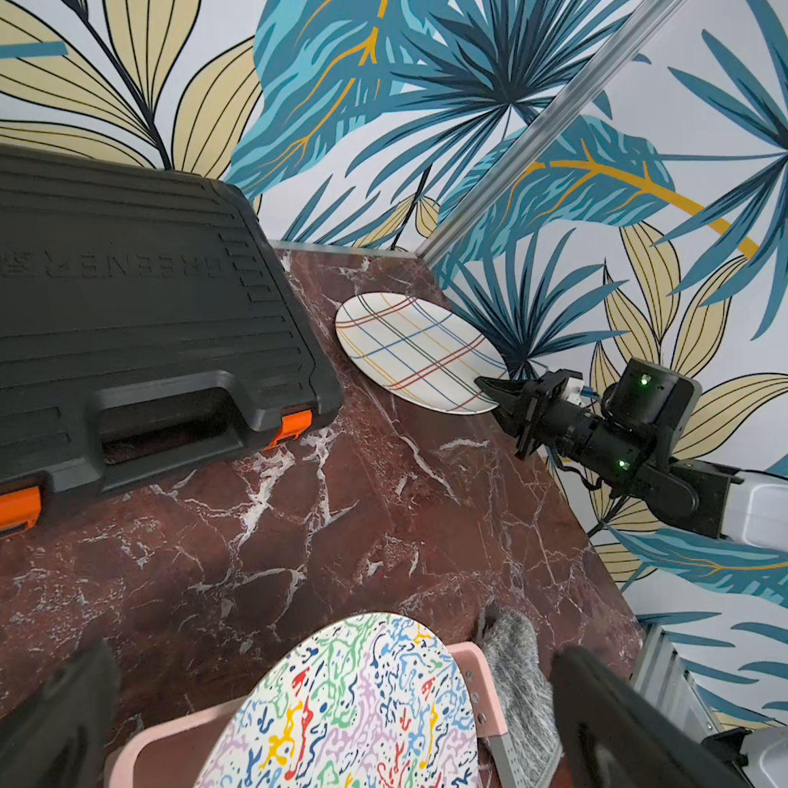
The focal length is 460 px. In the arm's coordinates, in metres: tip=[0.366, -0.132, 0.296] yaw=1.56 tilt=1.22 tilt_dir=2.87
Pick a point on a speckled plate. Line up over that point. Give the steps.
Speckled plate: pixel (352, 733)
Spot straight below the gripper: (67, 747)
Gap right in the picture ≈ 0.161 m
Gap up in the picture ≈ 0.009 m
Picture right, in the arm's axes = (cos(yaw), sin(yaw)) = (cos(1.56), sin(1.56)) = (0.011, 1.000)
Picture up, in the arm's axes = (-sin(yaw), cos(yaw)) = (-1.000, 0.011)
Move = gap right × picture right + gap up × picture up = 0.161 × (0.011, 1.000) + 0.009 × (-1.000, 0.011) = (-0.007, 0.161) m
Goal = tip + move = (0.366, -0.132) + (-0.007, 0.161) = (0.359, 0.029) m
Length of the move = √((-0.007)² + 0.161²) = 0.161 m
Already lined up (within 0.02 m)? 0.161 ≥ 0.02, so no
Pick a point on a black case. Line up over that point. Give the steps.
Black case: pixel (39, 318)
Spot straight below the gripper: (67, 747)
Gap right in the picture ≈ -0.103 m
Gap up in the picture ≈ 0.216 m
Picture right, in the arm's axes = (cos(yaw), sin(yaw)) = (cos(1.56), sin(1.56)) = (0.011, 1.000)
Picture up, in the arm's axes = (-sin(yaw), cos(yaw)) = (-1.000, 0.011)
Move = gap right × picture right + gap up × picture up = -0.103 × (0.011, 1.000) + 0.216 × (-1.000, 0.011) = (-0.217, -0.101) m
Goal = tip + move = (0.366, -0.132) + (-0.217, -0.101) = (0.149, -0.233) m
Length of the move = √((-0.217)² + (-0.101)²) = 0.239 m
Already lined up (within 0.02 m)? 0.239 ≥ 0.02, so no
